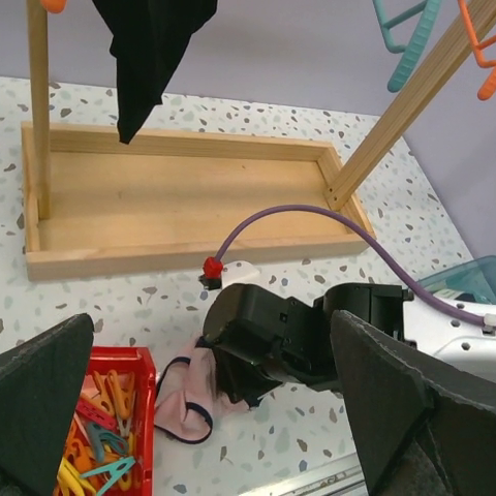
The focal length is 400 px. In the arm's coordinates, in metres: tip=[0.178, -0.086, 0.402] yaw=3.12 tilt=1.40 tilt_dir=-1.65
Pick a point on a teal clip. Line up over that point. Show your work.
Teal clip: at (117, 469)
Going straight down, the gripper lands at: (114, 437)
Error right in the picture ≈ 0.008 m
Error up in the picture ≈ -0.032 m
Picture right, in the arm's axes = (cos(yaw), sin(yaw)) = (cos(3.12), sin(3.12)) = (-1.000, 0.022)
Picture up, in the arm's axes = (-sin(yaw), cos(yaw)) = (-0.022, -1.000)
Move = error right × picture right + error up × picture up = 0.008 × (-1.000, 0.022) + (-0.032) × (-0.022, -1.000) = (-0.007, 0.032) m
Goal = tip + move = (0.178, -0.086) + (-0.007, 0.032) = (0.171, -0.054) m
Distance to move = √((-0.007)² + 0.032²) = 0.033 m
Lined up before moving (within 0.02 m)? 0.033 ≥ 0.02, so no
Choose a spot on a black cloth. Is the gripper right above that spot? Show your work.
Black cloth: at (151, 30)
Going straight down, the gripper lands at: (114, 437)
Error right in the picture ≈ -0.040 m, after correcting for the viewing angle (in raw pixels, the point is right of the landing spot)
Error up in the picture ≈ 0.285 m
Picture right, in the arm's axes = (cos(yaw), sin(yaw)) = (cos(3.12), sin(3.12)) = (-1.000, 0.022)
Picture up, in the arm's axes = (-sin(yaw), cos(yaw)) = (-0.022, -1.000)
Move = error right × picture right + error up × picture up = -0.040 × (-1.000, 0.022) + 0.285 × (-0.022, -1.000) = (0.034, -0.286) m
Goal = tip + move = (0.178, -0.086) + (0.034, -0.286) = (0.212, -0.372) m
Distance to move = √(0.034² + (-0.286)²) = 0.288 m
Lined up (within 0.02 m)? 0.288 ≥ 0.02, so no
